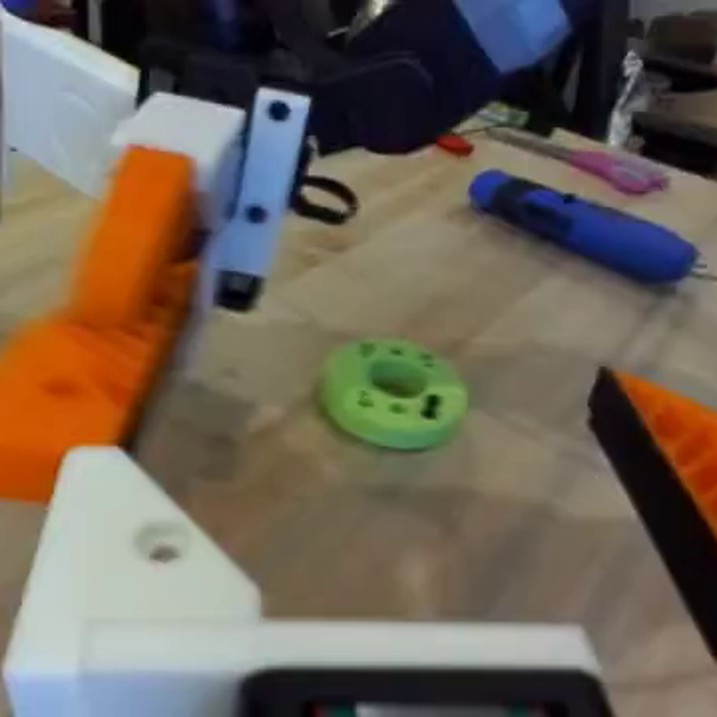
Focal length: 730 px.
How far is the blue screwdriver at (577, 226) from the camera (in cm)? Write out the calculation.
Physical span ≈ 20.5 cm
Endpoints: (471, 187), (696, 271)
Span in pixels = √((696 - 471)² + (271 - 187)²) = 240 px
Depth = focal length · physical span / span in pixels = 730 · 20.5 / 240 = 62.4 cm
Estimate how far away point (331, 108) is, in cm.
33.5
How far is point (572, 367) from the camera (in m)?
0.513
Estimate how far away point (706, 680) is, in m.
0.327
